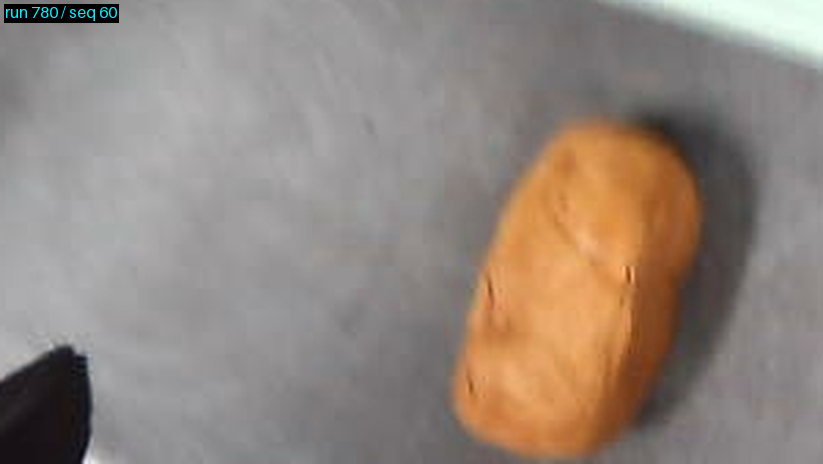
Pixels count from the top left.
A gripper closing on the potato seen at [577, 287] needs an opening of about 0.055 meters.
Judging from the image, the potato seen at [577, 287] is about 0.093 meters long.
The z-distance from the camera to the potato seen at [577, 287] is 0.316 meters.
